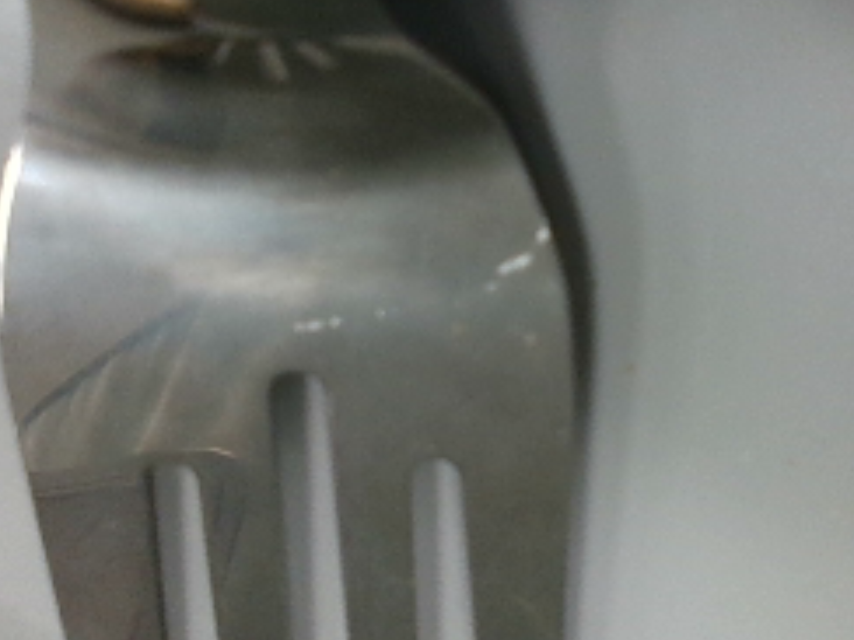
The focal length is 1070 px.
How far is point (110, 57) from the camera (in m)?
0.07
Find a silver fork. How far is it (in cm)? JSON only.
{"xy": [257, 194], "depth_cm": 7.2}
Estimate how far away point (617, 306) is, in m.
0.09
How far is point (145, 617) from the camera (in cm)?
8.7
